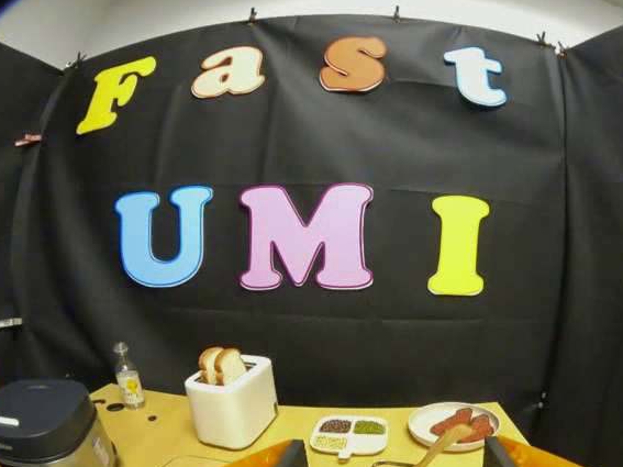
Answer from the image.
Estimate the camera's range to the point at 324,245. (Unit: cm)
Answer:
92.9
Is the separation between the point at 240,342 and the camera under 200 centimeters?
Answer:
Yes
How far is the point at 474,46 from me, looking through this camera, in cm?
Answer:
101.0
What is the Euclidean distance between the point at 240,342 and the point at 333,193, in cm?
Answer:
51.6
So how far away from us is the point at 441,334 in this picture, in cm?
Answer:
88.0
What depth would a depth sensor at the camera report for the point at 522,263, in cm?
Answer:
89.3
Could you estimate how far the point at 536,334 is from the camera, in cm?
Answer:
86.4
